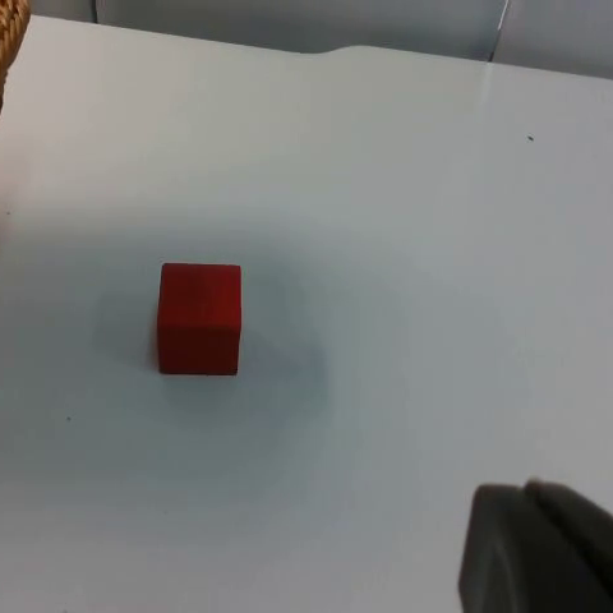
- Estimate the camera's range to the cube. In inches, please.
- around 17.6 in
- What gripper opening do I need for the cube in inches?
- around 1.9 in
